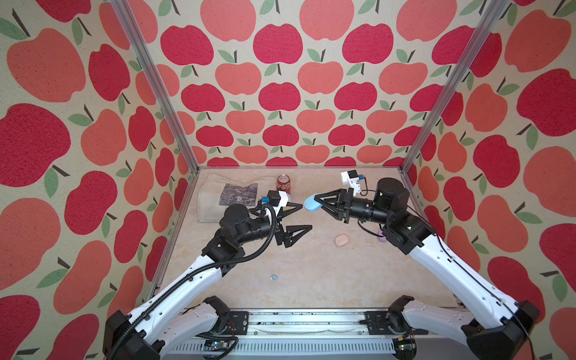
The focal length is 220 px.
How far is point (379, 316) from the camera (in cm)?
76.5
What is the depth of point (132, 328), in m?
0.395
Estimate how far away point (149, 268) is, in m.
0.876
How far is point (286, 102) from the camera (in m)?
1.005
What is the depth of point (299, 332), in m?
0.737
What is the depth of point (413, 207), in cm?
107.2
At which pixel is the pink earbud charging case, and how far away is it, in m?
(340, 240), 0.928 m
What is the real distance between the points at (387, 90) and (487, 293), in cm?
83.0
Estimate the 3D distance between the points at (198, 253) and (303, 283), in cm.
45.4
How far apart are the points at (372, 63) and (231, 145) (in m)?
0.757
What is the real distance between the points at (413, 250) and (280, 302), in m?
0.515
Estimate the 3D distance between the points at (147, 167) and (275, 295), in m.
0.713
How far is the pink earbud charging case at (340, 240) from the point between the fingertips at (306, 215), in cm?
37.6
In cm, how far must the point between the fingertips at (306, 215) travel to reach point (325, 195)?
7.9
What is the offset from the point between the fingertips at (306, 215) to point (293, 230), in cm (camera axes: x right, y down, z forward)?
-3.8, 2.9, -6.8
